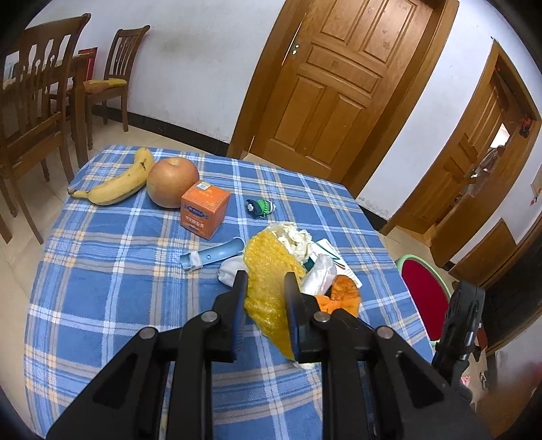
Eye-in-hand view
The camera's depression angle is 40°.
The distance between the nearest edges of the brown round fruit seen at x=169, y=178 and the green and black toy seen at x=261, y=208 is 3 inches.
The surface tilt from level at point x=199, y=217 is 88°.
